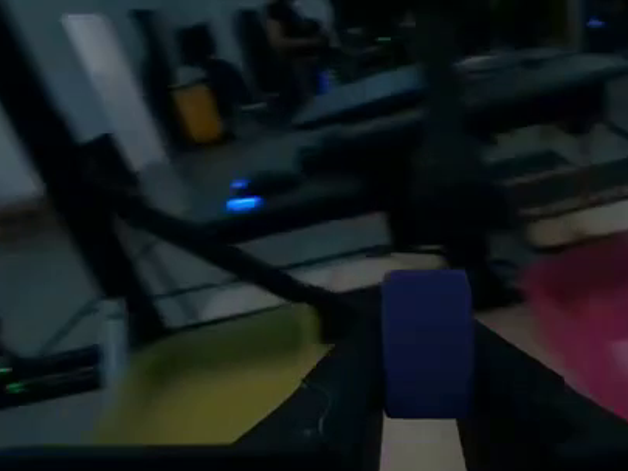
Tell me how far into the scene pixel column 185, row 20 sits, measured from the camera. [feet] Format: JSON
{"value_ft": 16.8}
i need the depth for pixel column 42, row 326
[feet] Format: JSON
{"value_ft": 10.1}
How far from the camera would you say pixel column 149, row 44 is? [feet] Format: JSON
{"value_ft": 17.2}
Of pixel column 327, row 120 and pixel column 465, row 185, which has the smaller depth? Format: JSON
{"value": "pixel column 465, row 185"}
